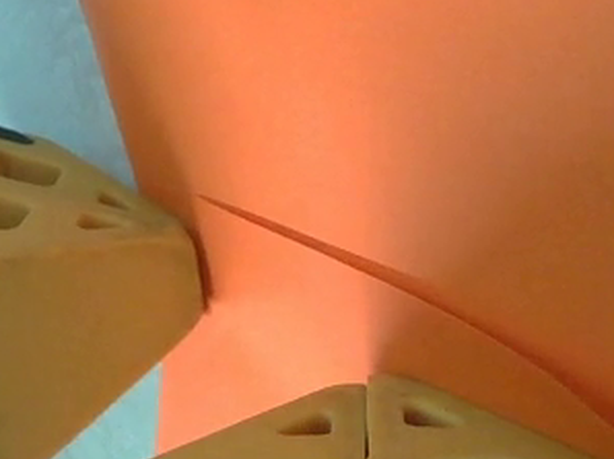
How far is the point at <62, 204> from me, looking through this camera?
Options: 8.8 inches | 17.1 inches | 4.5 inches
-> 4.5 inches
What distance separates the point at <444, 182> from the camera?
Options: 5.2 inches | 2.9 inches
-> 2.9 inches
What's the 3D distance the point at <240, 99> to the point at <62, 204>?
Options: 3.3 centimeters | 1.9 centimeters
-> 3.3 centimeters
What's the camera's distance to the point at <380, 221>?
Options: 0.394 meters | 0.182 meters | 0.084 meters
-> 0.084 meters
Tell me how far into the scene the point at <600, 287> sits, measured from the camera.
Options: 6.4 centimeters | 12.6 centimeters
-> 6.4 centimeters
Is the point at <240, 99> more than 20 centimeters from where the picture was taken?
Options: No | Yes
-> No
